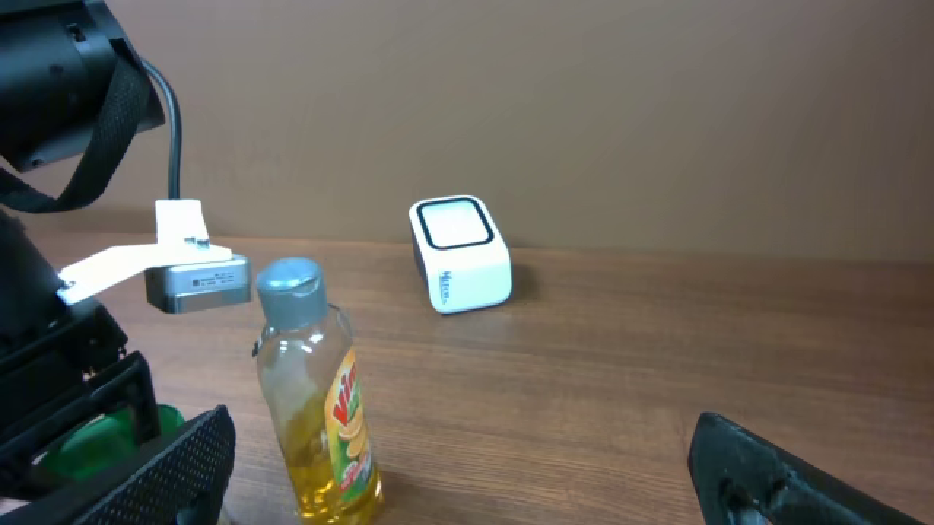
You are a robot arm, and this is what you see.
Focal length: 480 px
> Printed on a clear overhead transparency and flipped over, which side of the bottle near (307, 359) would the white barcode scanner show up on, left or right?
Left.
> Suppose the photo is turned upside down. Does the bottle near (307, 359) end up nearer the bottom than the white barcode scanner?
No.
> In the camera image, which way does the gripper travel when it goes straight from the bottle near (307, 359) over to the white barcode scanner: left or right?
Right.
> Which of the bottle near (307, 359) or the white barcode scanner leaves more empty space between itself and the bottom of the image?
The white barcode scanner.
